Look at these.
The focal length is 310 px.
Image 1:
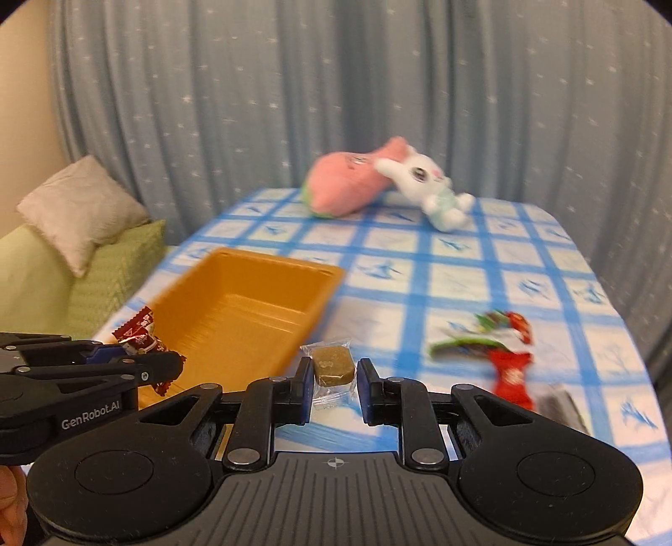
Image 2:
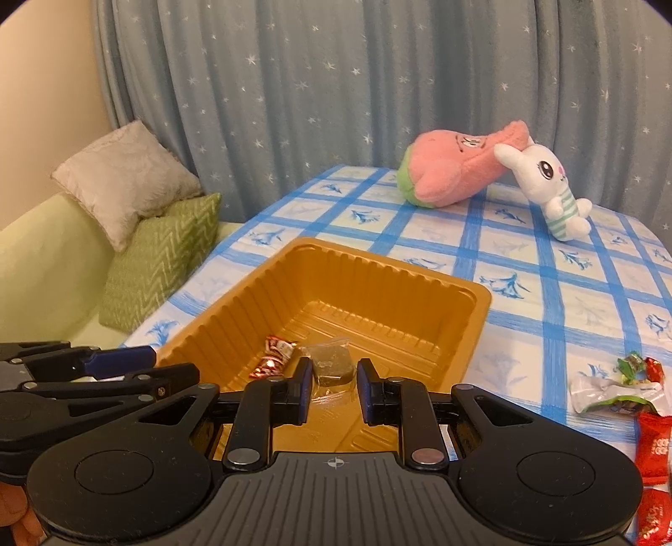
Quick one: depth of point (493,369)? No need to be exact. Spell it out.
twenty-six centimetres
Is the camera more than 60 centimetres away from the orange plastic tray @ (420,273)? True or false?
false
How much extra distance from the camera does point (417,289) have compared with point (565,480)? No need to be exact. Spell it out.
twenty-four centimetres
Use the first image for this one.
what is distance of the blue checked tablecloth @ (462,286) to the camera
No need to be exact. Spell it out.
forty-three centimetres
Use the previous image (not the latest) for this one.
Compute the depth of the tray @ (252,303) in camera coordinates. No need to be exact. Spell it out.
forty-four centimetres
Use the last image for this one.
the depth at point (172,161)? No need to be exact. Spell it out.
ninety-nine centimetres
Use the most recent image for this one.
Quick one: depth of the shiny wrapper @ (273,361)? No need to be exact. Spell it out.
twenty-eight centimetres
